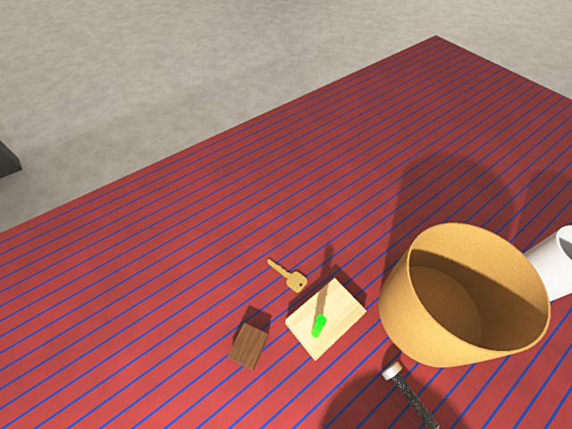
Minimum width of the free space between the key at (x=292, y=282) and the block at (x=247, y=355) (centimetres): 5.6
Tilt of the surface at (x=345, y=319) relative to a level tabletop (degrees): 0
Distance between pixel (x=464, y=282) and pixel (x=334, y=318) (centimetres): 15.2
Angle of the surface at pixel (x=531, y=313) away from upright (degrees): 0
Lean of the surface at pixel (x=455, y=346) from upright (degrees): 0
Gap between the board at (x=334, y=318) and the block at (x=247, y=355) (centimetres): 2.2
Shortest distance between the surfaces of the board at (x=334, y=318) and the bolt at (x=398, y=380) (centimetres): 4.7
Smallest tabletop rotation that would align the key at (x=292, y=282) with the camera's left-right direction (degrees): 39
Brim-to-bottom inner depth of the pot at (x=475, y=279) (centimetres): 8.8
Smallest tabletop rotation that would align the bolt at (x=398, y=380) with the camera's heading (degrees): 34
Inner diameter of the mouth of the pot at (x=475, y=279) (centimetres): 10.7
